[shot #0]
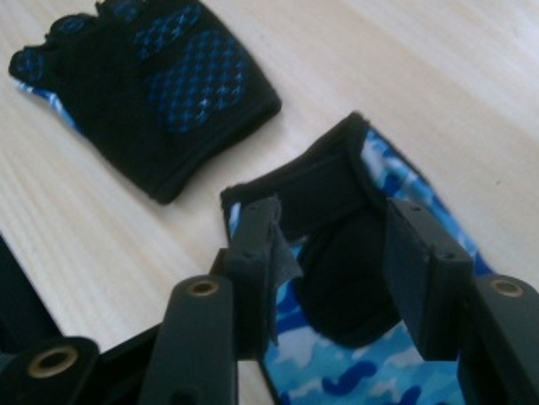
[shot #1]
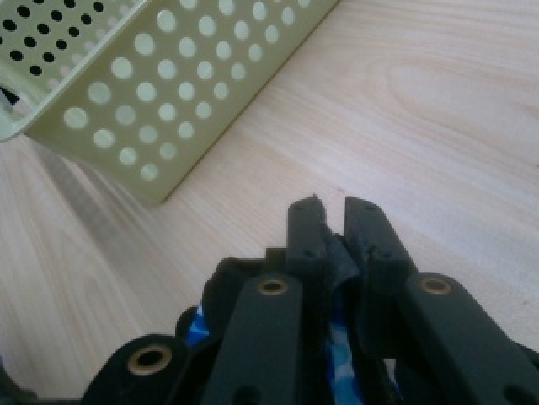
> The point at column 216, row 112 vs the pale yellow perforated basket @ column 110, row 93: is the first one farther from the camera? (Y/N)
Y
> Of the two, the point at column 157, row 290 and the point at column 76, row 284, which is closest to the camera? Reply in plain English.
The point at column 157, row 290, it seems.
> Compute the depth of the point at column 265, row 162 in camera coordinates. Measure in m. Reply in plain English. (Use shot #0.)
The depth is 0.159 m.
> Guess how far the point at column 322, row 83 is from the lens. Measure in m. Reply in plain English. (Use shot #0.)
I'd say 0.171 m.
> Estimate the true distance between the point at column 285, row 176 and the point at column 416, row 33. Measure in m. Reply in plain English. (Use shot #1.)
It's about 0.105 m.
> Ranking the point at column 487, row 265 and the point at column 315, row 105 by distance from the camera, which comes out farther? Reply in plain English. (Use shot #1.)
The more distant is the point at column 315, row 105.
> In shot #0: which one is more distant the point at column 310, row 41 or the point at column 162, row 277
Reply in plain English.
The point at column 310, row 41 is the farther one.
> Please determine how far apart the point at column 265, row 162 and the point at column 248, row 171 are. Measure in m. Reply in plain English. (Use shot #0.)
~0.008 m
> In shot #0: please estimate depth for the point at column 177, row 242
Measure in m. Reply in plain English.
About 0.150 m.
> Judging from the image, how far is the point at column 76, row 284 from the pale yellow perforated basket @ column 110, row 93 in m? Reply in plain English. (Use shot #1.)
They're about 0.119 m apart.
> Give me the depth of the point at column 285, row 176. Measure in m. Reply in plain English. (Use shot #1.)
0.188 m.
